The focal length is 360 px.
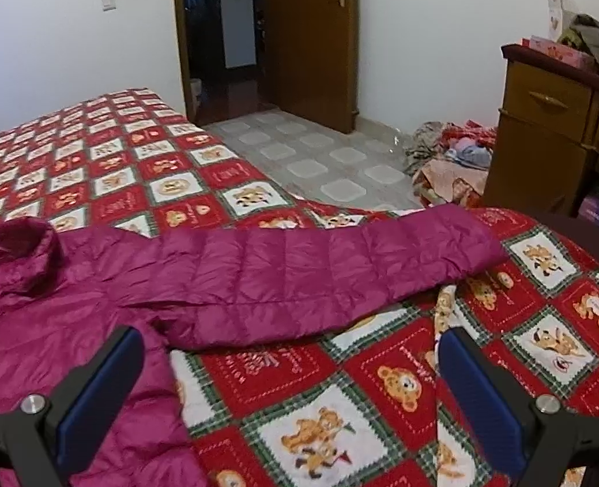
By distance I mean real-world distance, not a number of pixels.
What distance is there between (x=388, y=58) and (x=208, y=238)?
1.757m

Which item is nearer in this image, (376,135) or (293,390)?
(293,390)

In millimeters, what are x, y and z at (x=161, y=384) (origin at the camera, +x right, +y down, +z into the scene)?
(-103, 107, 240)

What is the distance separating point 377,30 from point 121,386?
2.039 metres

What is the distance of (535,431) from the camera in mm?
64

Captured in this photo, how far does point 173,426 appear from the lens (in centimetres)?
21.4

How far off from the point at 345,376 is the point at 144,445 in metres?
0.154

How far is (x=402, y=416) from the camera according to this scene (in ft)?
0.725

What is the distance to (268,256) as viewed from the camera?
0.350m

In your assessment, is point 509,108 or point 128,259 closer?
point 128,259

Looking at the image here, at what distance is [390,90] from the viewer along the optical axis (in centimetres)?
179.9

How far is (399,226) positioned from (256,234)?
0.156m

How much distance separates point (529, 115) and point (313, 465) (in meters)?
1.001

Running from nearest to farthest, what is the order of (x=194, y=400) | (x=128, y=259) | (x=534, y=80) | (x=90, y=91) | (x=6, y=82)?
(x=194, y=400), (x=128, y=259), (x=534, y=80), (x=6, y=82), (x=90, y=91)

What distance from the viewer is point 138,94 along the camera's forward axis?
1060 millimetres

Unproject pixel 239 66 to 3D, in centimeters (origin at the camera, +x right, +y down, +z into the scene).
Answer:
(-64.6, -192.0, 350.5)

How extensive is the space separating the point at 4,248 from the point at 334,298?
0.423 m

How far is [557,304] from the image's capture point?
29.2cm

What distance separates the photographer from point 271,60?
7.939ft

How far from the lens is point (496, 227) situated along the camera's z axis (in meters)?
0.384

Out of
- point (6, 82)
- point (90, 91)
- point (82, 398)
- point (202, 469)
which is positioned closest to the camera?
point (82, 398)

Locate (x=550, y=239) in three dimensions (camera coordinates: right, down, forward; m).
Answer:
(0.308, -0.001, 0.358)

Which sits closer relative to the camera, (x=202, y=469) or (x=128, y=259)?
(x=202, y=469)
